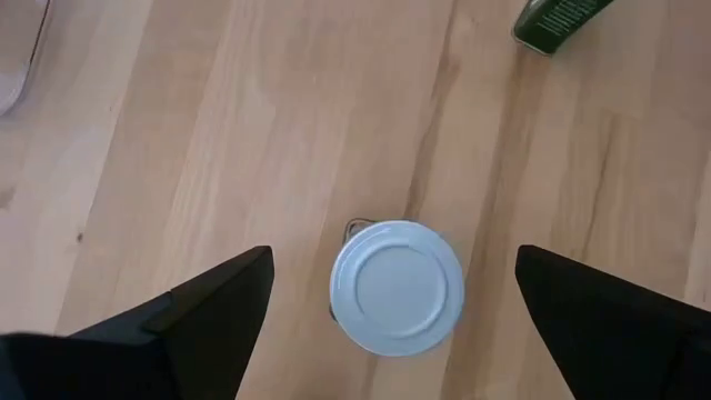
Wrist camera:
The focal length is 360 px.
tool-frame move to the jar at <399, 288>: right 0.3 centimetres, down 1.0 centimetres, forward 0.3 centimetres
